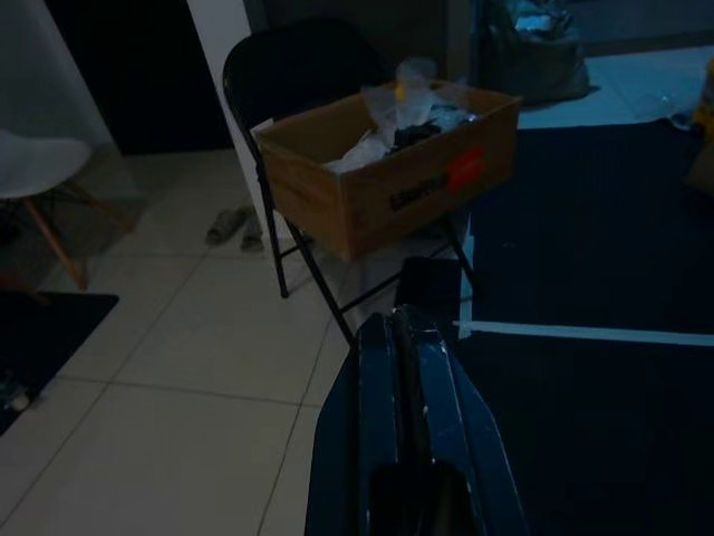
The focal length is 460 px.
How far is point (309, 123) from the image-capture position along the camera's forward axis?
38.67 inches

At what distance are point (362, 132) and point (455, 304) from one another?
513 mm

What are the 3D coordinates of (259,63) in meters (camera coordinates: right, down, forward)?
(-0.224, -0.452, 1.021)

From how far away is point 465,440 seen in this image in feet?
0.211

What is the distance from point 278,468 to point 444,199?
649 mm

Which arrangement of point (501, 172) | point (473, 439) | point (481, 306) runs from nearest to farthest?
1. point (473, 439)
2. point (501, 172)
3. point (481, 306)

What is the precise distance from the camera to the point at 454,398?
0.068 meters

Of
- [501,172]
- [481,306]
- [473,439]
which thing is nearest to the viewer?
[473,439]

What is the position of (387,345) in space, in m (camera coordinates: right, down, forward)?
(0.005, 0.014, 0.080)

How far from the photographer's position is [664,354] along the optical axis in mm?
1017

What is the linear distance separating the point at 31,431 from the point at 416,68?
49.73 inches

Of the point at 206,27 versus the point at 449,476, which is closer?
the point at 449,476

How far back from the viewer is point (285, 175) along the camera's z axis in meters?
0.885

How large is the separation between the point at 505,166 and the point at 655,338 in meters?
0.542

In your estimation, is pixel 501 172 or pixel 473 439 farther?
pixel 501 172

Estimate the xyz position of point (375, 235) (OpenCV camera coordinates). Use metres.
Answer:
(0.028, -0.055, 0.823)

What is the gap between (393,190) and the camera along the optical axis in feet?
2.621

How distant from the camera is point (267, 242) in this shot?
5.212 ft

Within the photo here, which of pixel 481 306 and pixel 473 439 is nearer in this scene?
pixel 473 439

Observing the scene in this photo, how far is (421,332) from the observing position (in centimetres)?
9.1

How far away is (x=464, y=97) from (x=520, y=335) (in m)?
0.573

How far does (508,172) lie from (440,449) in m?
0.981

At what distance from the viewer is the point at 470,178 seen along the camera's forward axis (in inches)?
35.62
